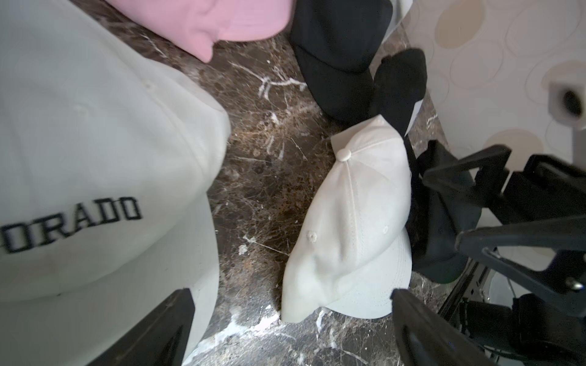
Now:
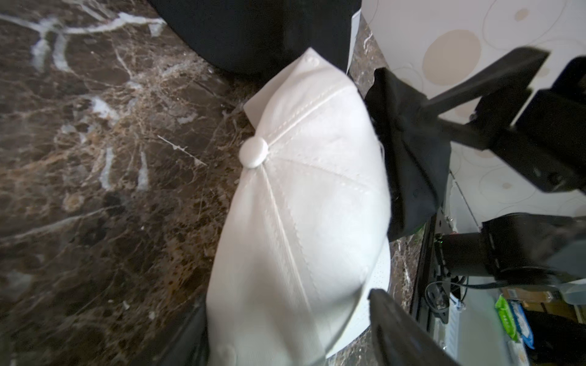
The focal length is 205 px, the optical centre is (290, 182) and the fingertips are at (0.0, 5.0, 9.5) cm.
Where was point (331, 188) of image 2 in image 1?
[377, 180]
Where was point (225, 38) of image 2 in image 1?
[334, 99]
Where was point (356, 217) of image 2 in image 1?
[388, 197]
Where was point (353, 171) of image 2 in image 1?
[391, 176]
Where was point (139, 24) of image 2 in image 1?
[296, 84]
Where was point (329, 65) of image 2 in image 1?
[390, 126]
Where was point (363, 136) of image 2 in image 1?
[400, 162]
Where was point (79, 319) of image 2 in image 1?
[247, 201]
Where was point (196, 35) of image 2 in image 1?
[320, 95]
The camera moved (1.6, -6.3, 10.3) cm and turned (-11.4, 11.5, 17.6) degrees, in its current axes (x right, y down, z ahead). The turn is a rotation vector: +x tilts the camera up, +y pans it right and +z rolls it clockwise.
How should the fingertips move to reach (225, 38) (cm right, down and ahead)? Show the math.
Match in image 1: (334, 99)
Lens distortion: small, but non-square pixels can throw off triangulation
Estimated depth ≈ 17.7 cm
Right of the camera ≈ -5.7 cm
Down from the camera ≈ -11.6 cm
Offset = (right, down, depth) − fingertips = (-5.7, -11.6, 17.7) − (0.0, 5.0, 9.5) = (-5.7, -16.6, 8.2) cm
Is that point where the fingertips would close? no
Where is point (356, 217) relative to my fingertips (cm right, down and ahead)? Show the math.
Match in image 1: (388, 197)
Lens distortion: small
Without the rotation = (388, 197) rotated by (11.4, -11.5, -17.6) degrees = (337, 134)
Disparity in y = 134 − 217 = -83 px
Pixels from centre = 134 − 182 = -48 px
Depth = (focal length × move down − pixels from centre × move ahead) / disparity = (205 × (-6.3) − (-48) × 10.3) / (-83) = (-1291.5 − (-494.4)) / (-83) = -797.1 / (-83) = 9.6 cm
Right of the camera = (x − centre x) × depth / focal length = (356 − 290) × 9.6 / 205 = 3.1 cm
Down from the camera = (y − centre y) × depth / focal length = (217 − 182) × 9.6 / 205 = 1.6 cm
Offset = (right, down, depth) − fingertips = (3.1, 1.6, 9.6) − (0.0, 5.0, 9.5) = (3.1, -3.4, 0.1) cm
Is that point where the fingertips would close? no
